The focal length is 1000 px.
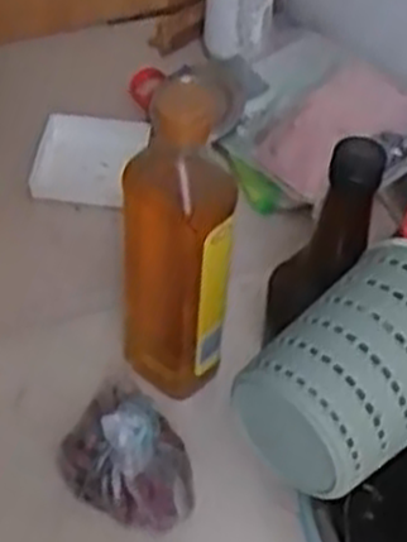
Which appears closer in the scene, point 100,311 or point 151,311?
point 151,311

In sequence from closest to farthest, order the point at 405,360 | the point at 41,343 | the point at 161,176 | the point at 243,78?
the point at 405,360
the point at 161,176
the point at 41,343
the point at 243,78

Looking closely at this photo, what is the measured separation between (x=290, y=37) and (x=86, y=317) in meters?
0.34

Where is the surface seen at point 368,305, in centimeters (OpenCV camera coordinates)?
(8.3, 1.7, 50.4)

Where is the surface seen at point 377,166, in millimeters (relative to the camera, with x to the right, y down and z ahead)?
(97, -58, 571)

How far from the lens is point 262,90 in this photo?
2.926ft

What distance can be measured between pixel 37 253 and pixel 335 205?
1.034 ft

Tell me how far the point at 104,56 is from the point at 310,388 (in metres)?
0.62

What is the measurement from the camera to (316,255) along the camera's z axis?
2.071 ft

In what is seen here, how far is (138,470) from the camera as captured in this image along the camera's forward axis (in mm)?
603

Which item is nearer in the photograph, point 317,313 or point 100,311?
point 317,313

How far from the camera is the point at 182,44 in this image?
0.95 metres

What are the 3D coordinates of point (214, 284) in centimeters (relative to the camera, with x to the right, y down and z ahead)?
(0.7, 0.9, 63.9)

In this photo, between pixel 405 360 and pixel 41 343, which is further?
pixel 41 343

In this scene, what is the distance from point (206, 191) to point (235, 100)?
1.069 feet

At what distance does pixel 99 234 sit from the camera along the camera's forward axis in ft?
2.68

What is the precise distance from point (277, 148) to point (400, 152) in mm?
107

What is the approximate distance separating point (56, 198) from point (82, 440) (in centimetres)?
26.1

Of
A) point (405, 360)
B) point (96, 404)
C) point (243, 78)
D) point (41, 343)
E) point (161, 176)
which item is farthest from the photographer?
point (243, 78)

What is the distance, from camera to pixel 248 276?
766mm

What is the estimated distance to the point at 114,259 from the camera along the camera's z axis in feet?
2.65

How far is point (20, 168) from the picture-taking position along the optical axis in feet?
2.77

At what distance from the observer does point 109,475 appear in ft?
2.03
